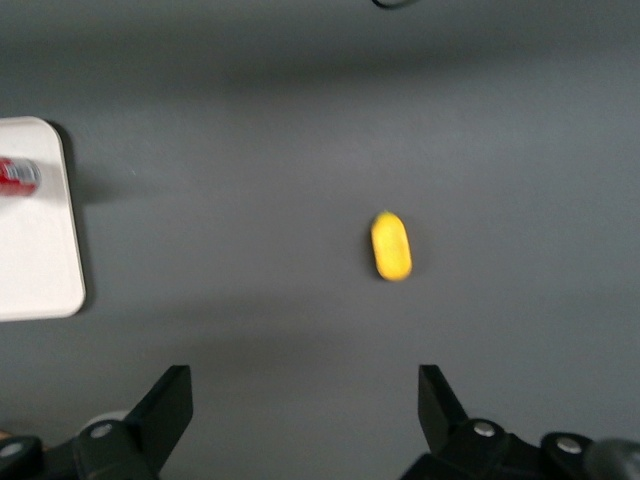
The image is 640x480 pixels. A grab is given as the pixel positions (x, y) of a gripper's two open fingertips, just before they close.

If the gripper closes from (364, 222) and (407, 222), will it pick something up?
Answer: Yes

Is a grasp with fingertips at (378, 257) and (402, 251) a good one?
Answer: No

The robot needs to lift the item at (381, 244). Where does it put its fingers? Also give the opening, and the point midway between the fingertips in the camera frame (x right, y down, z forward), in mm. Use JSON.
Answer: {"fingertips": [[365, 249], [413, 241]], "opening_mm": 65, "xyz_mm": [86, 7, 513]}

